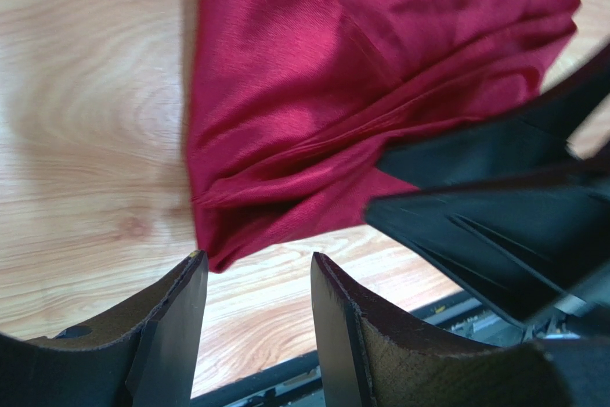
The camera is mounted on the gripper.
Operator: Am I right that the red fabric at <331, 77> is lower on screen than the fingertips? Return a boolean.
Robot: false
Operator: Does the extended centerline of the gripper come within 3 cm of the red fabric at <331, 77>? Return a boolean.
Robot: false
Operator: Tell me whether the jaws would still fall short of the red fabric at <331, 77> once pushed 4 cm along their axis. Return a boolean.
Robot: true
